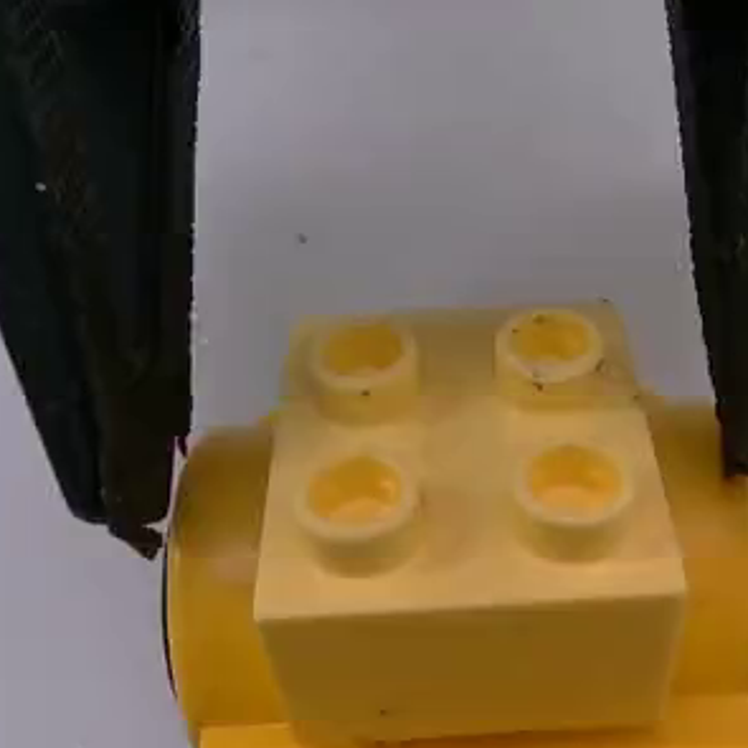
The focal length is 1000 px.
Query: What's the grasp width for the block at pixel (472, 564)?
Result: 33 mm
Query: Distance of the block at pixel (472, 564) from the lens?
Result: 78 mm
